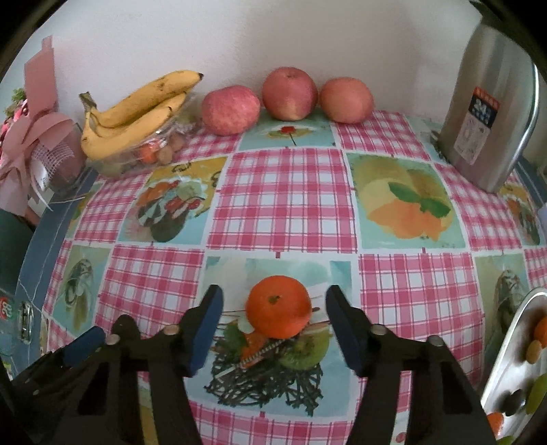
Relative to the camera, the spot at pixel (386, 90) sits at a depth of 0.234 meters.
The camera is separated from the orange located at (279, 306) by 0.111 meters.
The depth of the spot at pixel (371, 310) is 0.130 meters.
